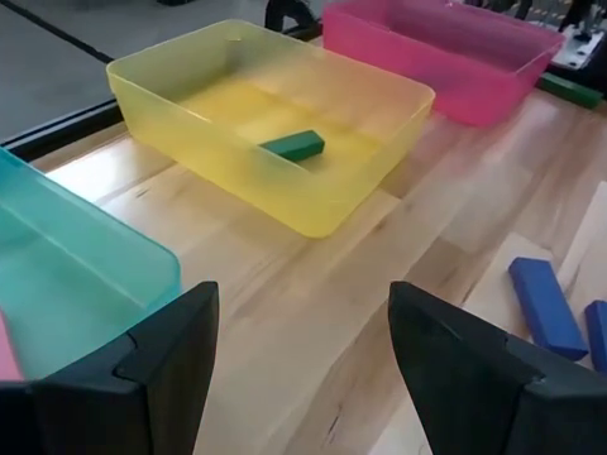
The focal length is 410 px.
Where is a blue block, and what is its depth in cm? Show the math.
Pixel: (541, 298)
Opposite edges: (525, 318), (565, 300)
Apparent span = √((565 − 525)² + (318 − 300)²) = 44 px
Actual span ≈ 3.0 cm
Depth = focal length × actual span ÷ apparent span = 410 × 3.0 ÷ 44 = 28.0 cm
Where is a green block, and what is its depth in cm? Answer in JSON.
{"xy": [297, 145], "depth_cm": 38.6}
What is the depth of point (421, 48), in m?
0.45
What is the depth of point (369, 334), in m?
0.27
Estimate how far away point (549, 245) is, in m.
0.34
